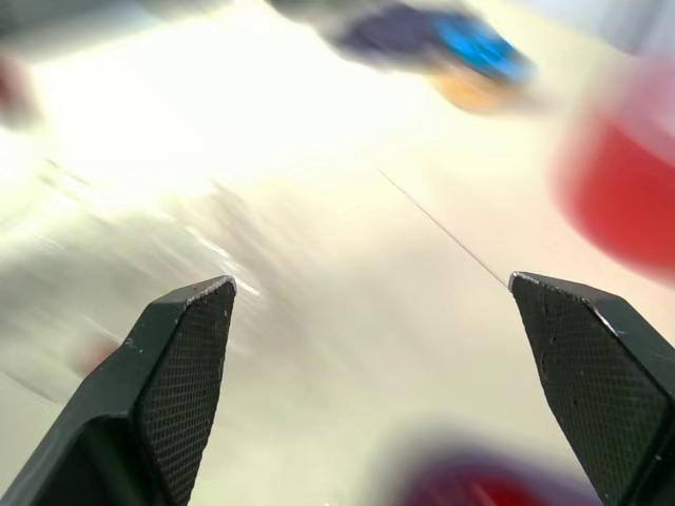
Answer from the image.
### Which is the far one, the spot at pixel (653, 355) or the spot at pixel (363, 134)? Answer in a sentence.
I'd go with the spot at pixel (363, 134).

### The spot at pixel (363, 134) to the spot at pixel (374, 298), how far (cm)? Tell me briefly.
Close to 21.1 cm.

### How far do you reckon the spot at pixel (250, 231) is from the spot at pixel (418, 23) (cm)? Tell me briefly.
Looks like 41.2 cm.

